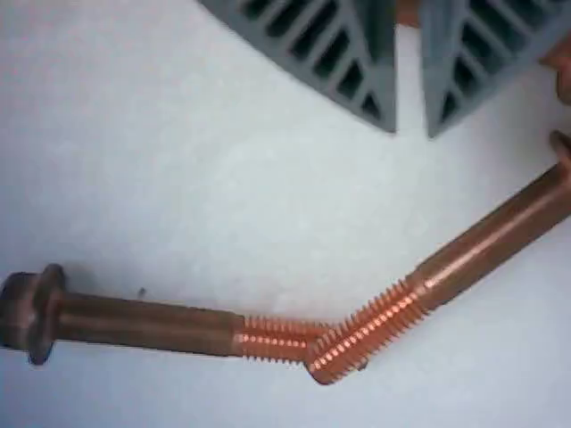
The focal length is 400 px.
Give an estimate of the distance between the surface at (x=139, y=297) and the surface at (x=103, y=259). About 0.023 m
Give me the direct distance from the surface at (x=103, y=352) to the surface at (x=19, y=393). About 0.033 m
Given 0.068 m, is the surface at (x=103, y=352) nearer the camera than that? No
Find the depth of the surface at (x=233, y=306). About 0.165 m
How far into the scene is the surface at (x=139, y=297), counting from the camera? About 0.165 m
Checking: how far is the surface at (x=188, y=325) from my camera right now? About 0.149 m
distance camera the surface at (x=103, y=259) About 0.169 m
